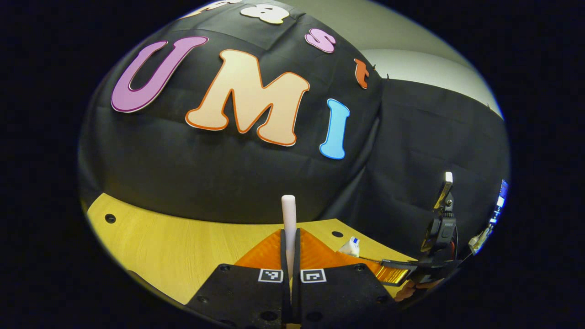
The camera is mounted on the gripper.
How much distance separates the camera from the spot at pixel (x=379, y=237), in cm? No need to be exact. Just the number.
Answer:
67
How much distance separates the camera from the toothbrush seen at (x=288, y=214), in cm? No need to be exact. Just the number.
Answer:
13
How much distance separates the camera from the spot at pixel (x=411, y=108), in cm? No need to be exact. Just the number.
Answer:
63
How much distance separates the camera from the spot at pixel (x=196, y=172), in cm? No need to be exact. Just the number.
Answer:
34
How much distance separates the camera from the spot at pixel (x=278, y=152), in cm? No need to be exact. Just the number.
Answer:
47
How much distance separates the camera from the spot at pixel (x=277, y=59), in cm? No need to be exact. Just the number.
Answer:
37
